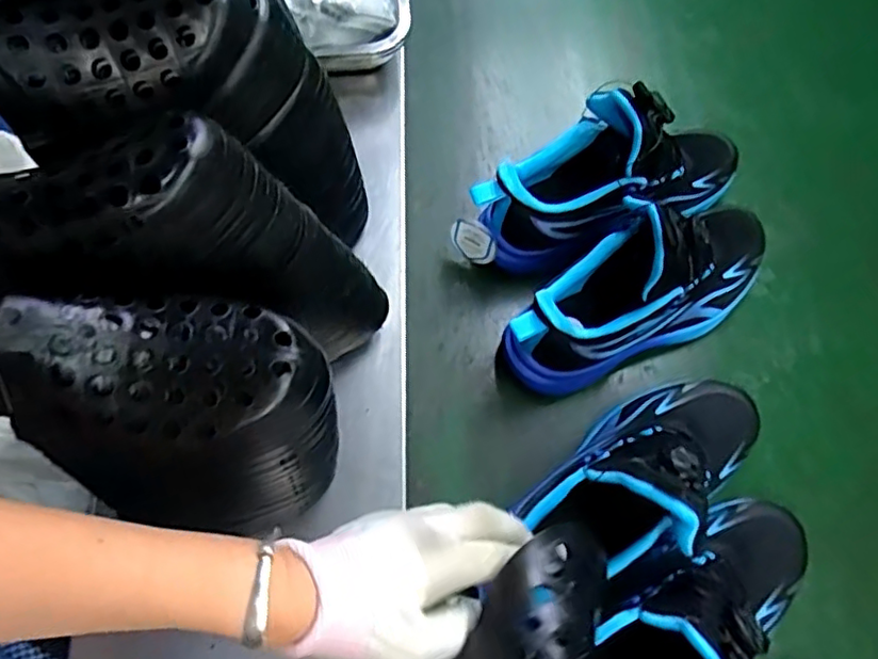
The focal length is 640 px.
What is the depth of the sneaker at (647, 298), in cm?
50.9
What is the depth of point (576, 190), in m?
0.506
